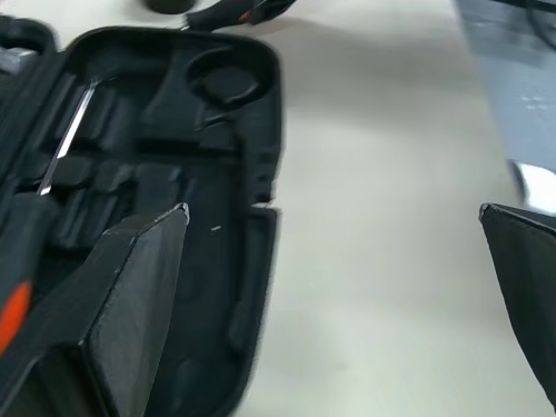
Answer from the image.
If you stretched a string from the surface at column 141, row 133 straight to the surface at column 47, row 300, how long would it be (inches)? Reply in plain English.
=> The distance separating the surface at column 141, row 133 and the surface at column 47, row 300 is roughly 7.4in.
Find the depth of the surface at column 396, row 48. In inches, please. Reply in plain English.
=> Looking through the camera, the surface at column 396, row 48 is about 12.3in away.
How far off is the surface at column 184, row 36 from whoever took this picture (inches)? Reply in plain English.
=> Looking through the camera, the surface at column 184, row 36 is about 10.8in away.
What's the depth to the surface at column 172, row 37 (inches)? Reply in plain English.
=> The surface at column 172, row 37 lies at roughly 10.7in from the camera.
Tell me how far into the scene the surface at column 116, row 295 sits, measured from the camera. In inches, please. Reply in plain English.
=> From the viewpoint of this photo, the surface at column 116, row 295 is 2.6in away.
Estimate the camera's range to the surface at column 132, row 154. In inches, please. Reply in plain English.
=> The camera is separated from the surface at column 132, row 154 by 9.5in.
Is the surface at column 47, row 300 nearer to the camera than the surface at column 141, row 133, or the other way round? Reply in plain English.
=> In this photo, of the surface at column 141, row 133 and the surface at column 47, row 300, the one closer to the camera is the surface at column 47, row 300.
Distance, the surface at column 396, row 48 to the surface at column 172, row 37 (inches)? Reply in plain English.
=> distance from the surface at column 396, row 48 to the surface at column 172, row 37 is roughly 6.2in
